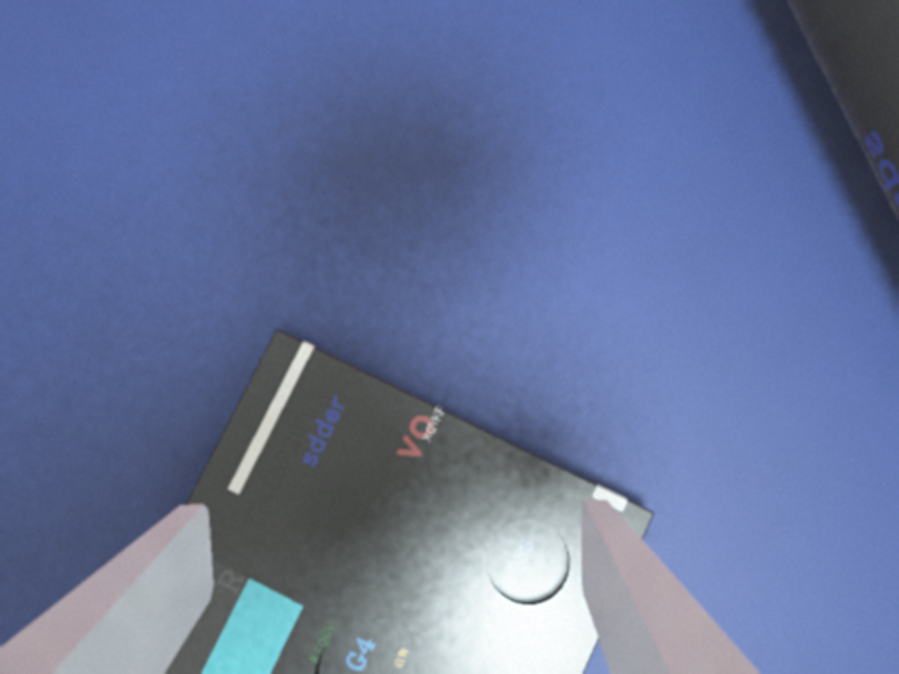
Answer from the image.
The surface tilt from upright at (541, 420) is 90 degrees.
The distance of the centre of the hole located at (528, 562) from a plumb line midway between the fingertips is 2.8 centimeters.
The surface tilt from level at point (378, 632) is 0 degrees.
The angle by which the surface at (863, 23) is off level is 80 degrees.
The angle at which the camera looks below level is 83 degrees.
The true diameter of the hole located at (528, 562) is 1.9 centimeters.
